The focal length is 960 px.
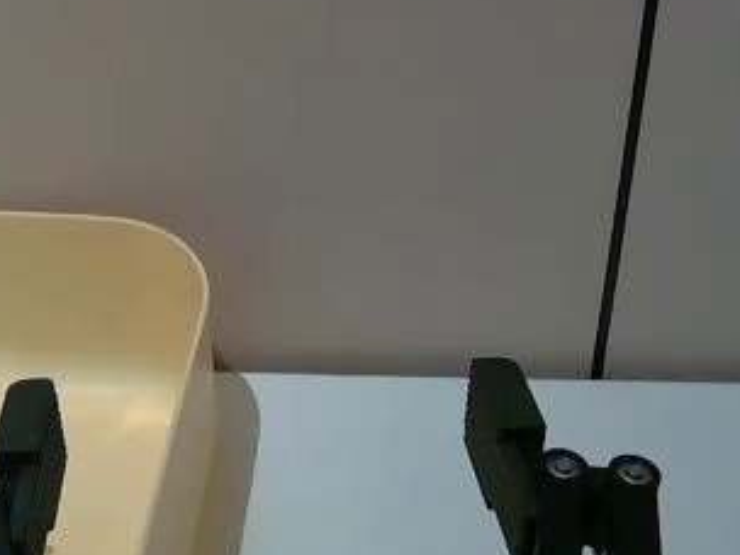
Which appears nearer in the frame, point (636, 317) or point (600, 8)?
point (600, 8)

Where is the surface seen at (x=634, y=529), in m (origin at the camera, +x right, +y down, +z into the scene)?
(0.036, 0.035, 0.143)

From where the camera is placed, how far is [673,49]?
32.4 cm

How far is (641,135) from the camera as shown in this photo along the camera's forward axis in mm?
345

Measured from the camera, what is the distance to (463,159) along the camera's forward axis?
0.352 m

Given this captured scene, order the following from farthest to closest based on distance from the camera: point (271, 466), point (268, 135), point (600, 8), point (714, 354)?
point (714, 354), point (271, 466), point (268, 135), point (600, 8)

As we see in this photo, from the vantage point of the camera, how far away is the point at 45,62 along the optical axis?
12.92 inches

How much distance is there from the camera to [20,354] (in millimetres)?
397

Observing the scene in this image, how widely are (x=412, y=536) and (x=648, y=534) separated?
0.728ft

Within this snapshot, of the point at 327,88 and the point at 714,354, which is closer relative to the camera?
the point at 327,88

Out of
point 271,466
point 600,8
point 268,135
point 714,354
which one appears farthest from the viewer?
point 714,354

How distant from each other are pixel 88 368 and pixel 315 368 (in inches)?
3.83

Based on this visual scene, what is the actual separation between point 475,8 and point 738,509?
8.04 inches

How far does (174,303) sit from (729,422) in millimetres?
221

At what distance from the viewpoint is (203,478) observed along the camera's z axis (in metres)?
0.343

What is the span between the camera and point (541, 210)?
36.7 centimetres

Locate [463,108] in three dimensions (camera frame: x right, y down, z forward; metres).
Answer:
(0.032, -0.060, 0.339)

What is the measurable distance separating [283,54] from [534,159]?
98mm

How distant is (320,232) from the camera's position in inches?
14.79

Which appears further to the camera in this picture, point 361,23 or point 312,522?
point 312,522

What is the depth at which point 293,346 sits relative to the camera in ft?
1.363

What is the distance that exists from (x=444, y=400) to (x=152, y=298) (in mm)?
126

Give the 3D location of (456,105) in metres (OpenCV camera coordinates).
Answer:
(0.030, -0.061, 0.338)
